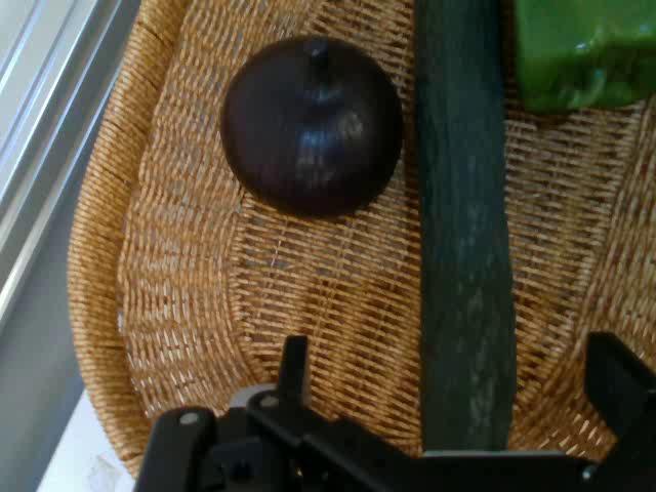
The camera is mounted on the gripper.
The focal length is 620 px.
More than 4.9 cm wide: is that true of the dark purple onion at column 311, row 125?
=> Yes
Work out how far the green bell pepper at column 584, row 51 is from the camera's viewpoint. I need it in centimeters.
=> About 23.2 cm
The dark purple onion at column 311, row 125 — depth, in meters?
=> About 0.249 m
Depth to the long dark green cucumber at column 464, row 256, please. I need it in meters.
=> About 0.241 m
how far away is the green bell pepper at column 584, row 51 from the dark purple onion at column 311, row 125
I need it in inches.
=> About 4.2 in
